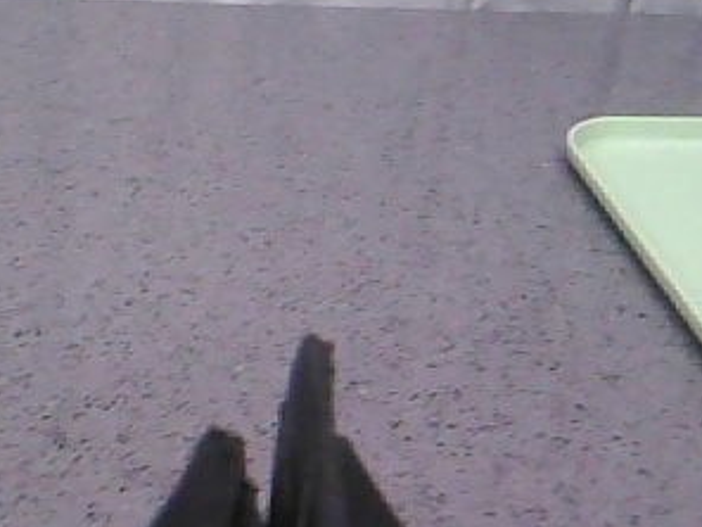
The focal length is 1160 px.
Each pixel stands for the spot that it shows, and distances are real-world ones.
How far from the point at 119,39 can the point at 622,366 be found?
379 millimetres

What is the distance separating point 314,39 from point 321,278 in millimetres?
277

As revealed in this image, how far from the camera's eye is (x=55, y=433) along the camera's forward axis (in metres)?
0.371

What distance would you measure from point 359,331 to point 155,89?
0.244 meters

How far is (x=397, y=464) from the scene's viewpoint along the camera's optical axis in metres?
0.373

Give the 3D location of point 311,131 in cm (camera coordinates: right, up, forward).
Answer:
(-2.0, 6.7, 58.8)

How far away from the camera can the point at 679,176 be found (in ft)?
1.868

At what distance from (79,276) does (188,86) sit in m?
0.200

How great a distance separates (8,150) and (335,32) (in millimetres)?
251

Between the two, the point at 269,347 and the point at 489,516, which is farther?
the point at 269,347

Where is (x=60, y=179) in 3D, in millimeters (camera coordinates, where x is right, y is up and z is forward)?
(-132, 38, 520)

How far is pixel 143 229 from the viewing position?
489mm

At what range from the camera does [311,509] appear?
0.336ft

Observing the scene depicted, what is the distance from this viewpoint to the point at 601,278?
485 mm

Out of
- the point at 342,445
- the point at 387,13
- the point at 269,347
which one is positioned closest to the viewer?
the point at 342,445

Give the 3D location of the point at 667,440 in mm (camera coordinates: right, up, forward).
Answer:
(105, -59, 397)

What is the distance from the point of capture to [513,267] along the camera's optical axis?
1.596ft

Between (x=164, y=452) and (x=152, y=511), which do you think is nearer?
(x=152, y=511)

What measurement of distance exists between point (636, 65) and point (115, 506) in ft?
1.556

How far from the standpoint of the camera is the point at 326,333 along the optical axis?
17.07 inches

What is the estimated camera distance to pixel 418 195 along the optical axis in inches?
21.12

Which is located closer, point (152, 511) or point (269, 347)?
point (152, 511)

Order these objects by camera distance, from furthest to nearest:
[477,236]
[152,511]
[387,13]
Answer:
[387,13]
[477,236]
[152,511]
